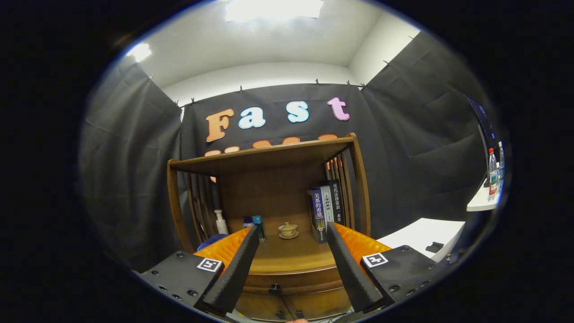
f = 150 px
Give the 3D distance separating the spot at pixel x=259, y=265 and the spot at pixel x=305, y=203. Use m. -> 0.427
What's the camera's distance to the spot at pixel x=205, y=89? Use m. -> 1.509
How far back from the lens is the spot at pixel x=249, y=118? Use m. -> 1.250
